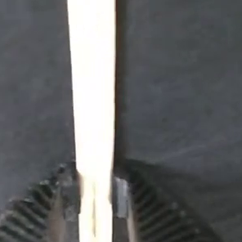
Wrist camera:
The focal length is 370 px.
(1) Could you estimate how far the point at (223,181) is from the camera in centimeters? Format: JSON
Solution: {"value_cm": 12.2}
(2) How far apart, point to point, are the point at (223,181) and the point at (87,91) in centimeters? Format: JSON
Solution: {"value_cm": 5.4}
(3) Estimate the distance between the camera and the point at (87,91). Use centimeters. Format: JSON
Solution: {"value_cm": 10.7}
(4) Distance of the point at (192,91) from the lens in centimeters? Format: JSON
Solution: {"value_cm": 10.7}
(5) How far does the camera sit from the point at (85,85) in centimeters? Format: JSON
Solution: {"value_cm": 10.6}
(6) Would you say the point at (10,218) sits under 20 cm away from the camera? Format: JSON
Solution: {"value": true}
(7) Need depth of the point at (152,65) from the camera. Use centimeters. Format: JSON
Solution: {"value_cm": 10.4}
